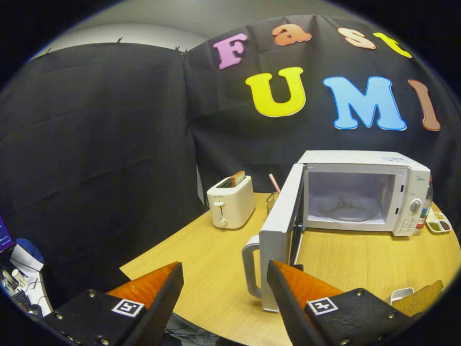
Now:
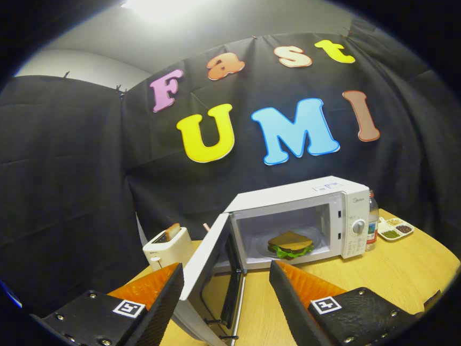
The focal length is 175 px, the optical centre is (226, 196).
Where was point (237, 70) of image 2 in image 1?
[304, 39]
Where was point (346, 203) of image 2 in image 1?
[410, 179]
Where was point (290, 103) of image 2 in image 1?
[360, 77]
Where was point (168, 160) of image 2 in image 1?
[236, 112]
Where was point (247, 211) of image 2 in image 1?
[319, 165]
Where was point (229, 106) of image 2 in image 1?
[300, 69]
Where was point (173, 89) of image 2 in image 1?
[239, 50]
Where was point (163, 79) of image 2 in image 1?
[226, 41]
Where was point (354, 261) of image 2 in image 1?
[401, 241]
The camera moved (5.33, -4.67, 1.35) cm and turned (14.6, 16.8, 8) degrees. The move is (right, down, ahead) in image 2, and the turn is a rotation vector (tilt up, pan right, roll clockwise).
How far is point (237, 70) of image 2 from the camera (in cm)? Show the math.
In image 1: (304, 39)
Lens distortion: too large to triangulate
Estimated depth: about 70.2 cm
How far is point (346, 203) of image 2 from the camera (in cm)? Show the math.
In image 1: (410, 179)
Lens distortion: too large to triangulate
Estimated depth: about 36.5 cm
